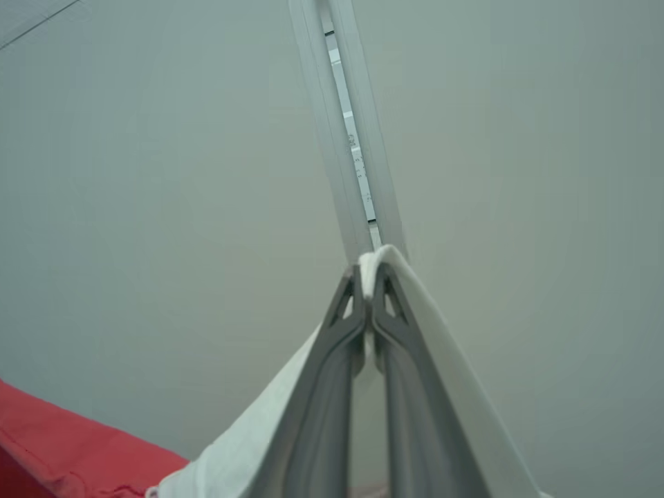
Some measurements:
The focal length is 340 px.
Q: What depth would a depth sensor at the camera report for the spot at pixel 215,179? (Unit: mm) Roughly is fine. Digits only.
A: 521
Q: whats closer to the camera the spot at pixel 638,429 or the spot at pixel 142,28
A: spot at pixel 638,429
Q: What's the z-distance of the spot at pixel 156,55 from the camera? (Unit: mm) Roughly is fine. Digits only.
A: 527
Q: I'm wondering how far the spot at pixel 215,179 is from the spot at pixel 638,429. (Unit: mm) Roughly is fine. Digits only.
A: 657
Q: Find the distance between the spot at pixel 90,349 and the camera. (Unit: mm) Roughly is fine. Digits only.
A: 617
Q: Between the spot at pixel 142,28 and the spot at pixel 276,93, what's the distance? (Unit: mm) Roughly is fine. Digits only.
A: 247
